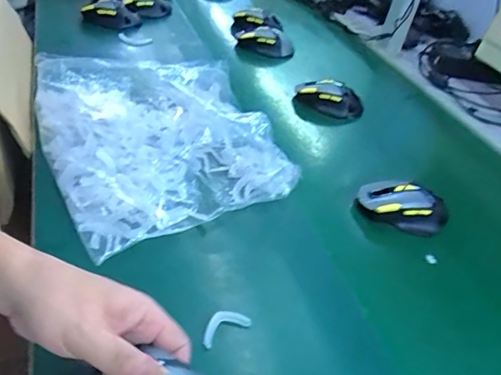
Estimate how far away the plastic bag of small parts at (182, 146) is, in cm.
56.3
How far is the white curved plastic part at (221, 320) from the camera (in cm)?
38.6
